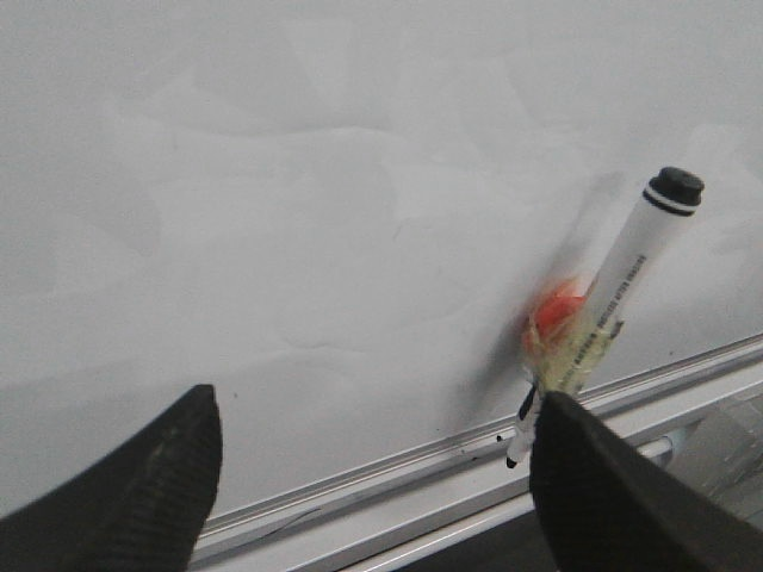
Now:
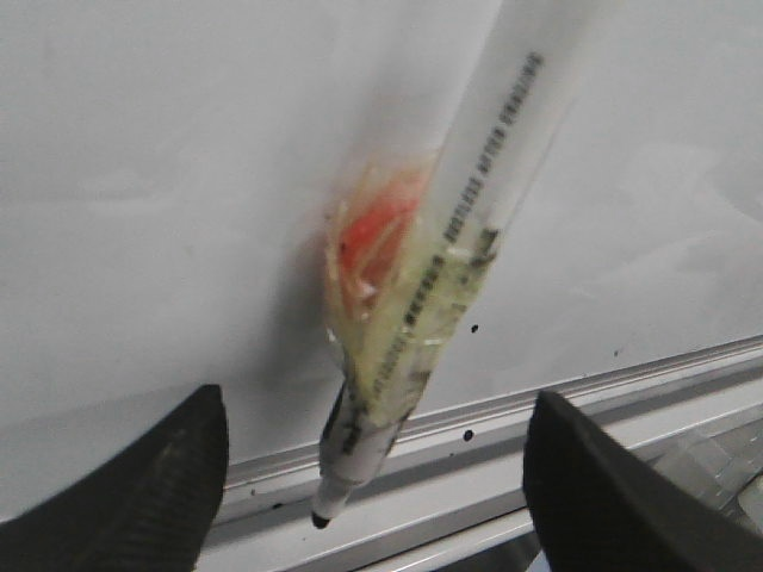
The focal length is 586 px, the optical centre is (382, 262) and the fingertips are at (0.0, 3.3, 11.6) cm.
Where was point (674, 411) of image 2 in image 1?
[714, 385]
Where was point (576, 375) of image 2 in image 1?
[645, 369]
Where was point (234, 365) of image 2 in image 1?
[468, 381]
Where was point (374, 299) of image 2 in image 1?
[557, 352]
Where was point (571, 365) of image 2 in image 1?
[643, 363]
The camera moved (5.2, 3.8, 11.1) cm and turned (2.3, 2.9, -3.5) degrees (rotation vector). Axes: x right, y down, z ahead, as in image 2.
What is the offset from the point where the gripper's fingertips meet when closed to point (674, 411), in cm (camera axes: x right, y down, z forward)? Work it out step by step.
Match in image 1: (714, 385)
Lens distortion: small, but the point shifts too little to triangulate reliably
Depth ≈ 27.7 cm
Right of the camera ≈ 13.6 cm
Down from the camera ≈ 7.0 cm
From the fingertips = (right, down, depth) - fingertips = (13.6, 7.0, 27.7) - (0.0, 3.3, 11.6) = (13.6, 3.7, 16.1) cm
If I closed now, would that point be between the fingertips? no
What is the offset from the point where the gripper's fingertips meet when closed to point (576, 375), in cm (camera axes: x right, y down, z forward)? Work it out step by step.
Match in image 1: (645, 369)
Lens distortion: small
With the camera's turn undone = (645, 369) rotated by (-2.3, -2.9, 3.5) degrees = (605, 406)
Parallax in y = 406 - 375 = 31 px
Pixels from centre = 406 - 262 = 144 px
Depth = (focal length · move down - pixels from centre · move ahead) / parallax = (586 · 3.8 - 144 · 11.1) / 31 = (2226.8 - 1598.4) / 31 = 628.4 / 31 = 20.3 cm
Right of the camera = (x - centre x) · depth / focal length = (576 - 382) · 20.3 / 586 = 6.7 cm
Down from the camera = (y - centre y) · depth / focal length = (375 - 262) · 20.3 / 586 = 3.9 cm
From the fingertips = (right, down, depth) - fingertips = (6.7, 3.9, 20.3) - (0.0, 3.3, 11.6) = (6.7, 0.6, 8.7) cm
If I closed now, would that point be between the fingertips? no
